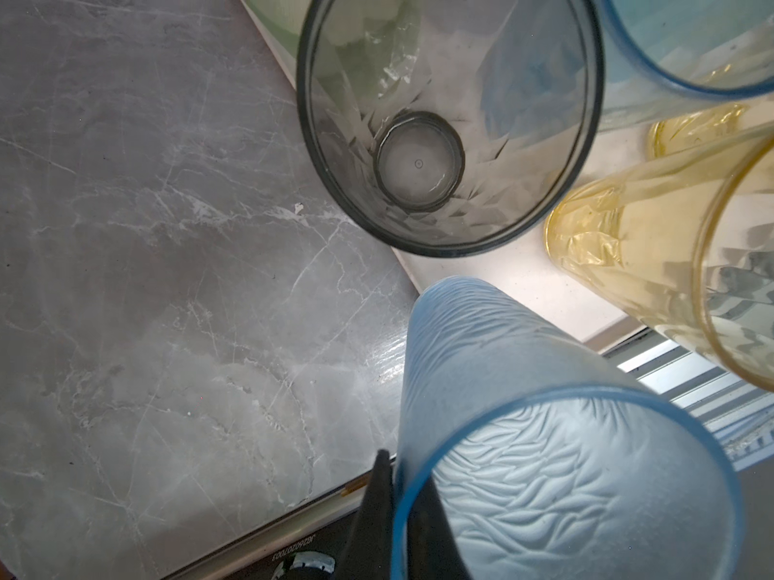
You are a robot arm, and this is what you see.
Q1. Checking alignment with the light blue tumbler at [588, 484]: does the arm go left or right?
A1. Right

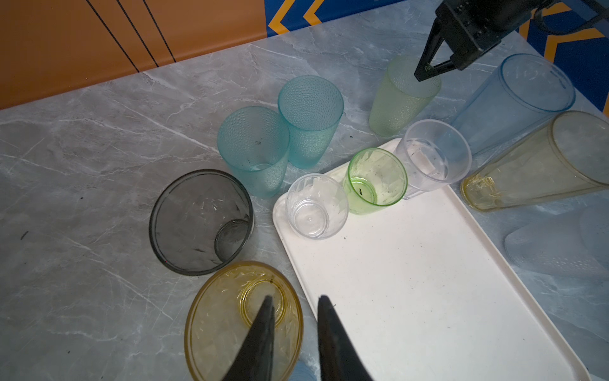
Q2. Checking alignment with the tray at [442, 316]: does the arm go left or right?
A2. Right

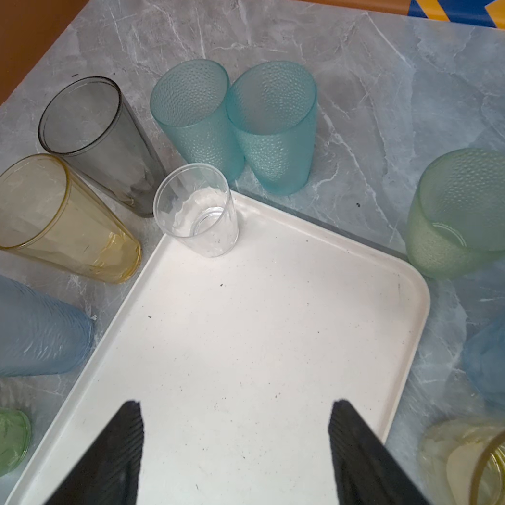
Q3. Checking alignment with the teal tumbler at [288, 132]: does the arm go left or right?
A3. Right

